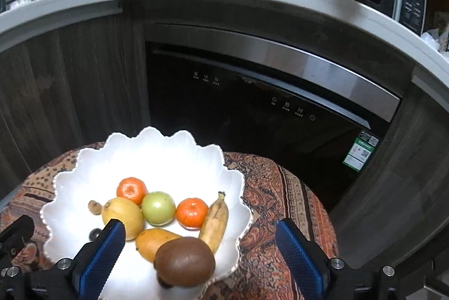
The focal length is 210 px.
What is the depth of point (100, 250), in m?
0.078
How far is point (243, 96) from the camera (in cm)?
41.3
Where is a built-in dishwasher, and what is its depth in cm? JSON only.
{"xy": [242, 92], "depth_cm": 40.9}
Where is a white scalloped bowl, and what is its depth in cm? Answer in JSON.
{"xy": [173, 165], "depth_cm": 34.6}
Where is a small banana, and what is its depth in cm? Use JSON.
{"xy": [212, 228], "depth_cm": 24.5}
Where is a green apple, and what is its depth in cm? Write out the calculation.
Position in the image: (159, 207)
Endpoints: (152, 192), (165, 223)
Span in the image = √((165 − 152)² + (223 − 192)²) = 34 px
True span ≈ 4.6 cm
Distance = focal length × true span / span in the image = 210 × 4.6 / 34 = 28.4 cm
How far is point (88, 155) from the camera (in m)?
0.306
